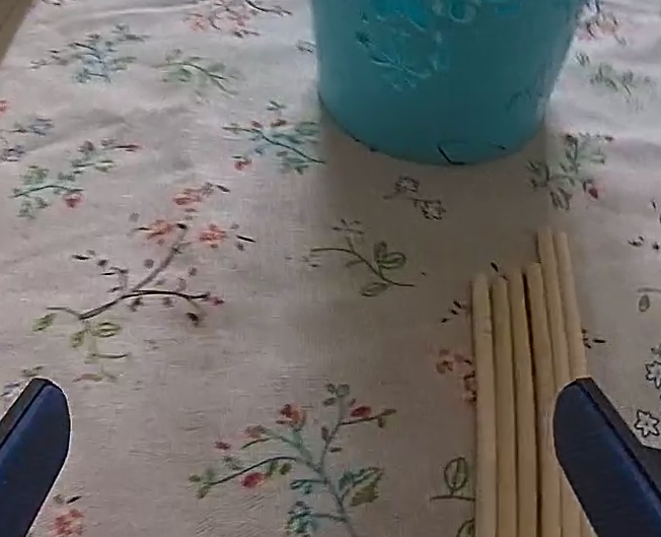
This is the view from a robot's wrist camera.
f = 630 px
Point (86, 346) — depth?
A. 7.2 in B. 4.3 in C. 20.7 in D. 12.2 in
A
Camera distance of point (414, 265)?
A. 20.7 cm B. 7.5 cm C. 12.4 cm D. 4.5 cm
A
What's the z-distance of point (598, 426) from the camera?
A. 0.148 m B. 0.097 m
B
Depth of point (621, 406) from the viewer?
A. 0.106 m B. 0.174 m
B
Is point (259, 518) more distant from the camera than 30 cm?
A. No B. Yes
A
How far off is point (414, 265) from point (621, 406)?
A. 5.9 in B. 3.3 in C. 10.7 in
B
